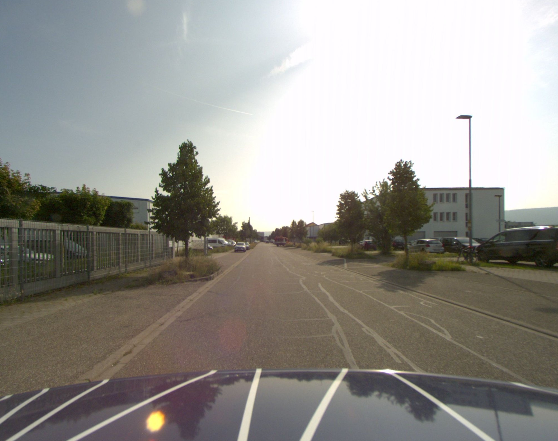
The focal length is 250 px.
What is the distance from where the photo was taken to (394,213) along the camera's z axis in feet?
47.5

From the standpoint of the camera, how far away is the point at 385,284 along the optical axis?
9824 mm

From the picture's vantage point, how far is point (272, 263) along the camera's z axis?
1876cm

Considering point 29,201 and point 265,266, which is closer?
point 29,201

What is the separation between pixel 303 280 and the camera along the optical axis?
10578 mm

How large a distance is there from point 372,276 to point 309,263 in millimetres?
7995

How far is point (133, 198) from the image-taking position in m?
34.4

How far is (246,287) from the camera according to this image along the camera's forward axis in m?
9.14

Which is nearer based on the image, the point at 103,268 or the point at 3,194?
the point at 3,194

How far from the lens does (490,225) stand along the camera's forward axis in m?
44.1

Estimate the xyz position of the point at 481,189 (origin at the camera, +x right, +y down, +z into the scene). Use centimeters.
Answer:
(3235, -478, 4440)

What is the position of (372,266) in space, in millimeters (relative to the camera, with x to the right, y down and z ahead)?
(5460, 2818, 15496)

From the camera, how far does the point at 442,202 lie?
4423cm

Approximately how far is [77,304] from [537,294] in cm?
1255

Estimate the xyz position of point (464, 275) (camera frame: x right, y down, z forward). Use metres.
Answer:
(7.88, 2.39, 11.42)

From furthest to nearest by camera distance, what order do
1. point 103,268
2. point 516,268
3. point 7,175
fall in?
point 516,268 → point 103,268 → point 7,175

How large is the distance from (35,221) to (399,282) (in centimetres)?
1454

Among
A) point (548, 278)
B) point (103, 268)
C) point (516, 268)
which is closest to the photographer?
point (103, 268)

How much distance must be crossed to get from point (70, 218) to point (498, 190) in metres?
55.9

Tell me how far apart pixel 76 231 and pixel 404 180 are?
15.3 meters

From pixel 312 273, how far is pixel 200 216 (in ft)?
20.1

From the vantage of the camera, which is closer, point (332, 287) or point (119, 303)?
point (119, 303)

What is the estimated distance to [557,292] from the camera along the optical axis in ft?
25.1
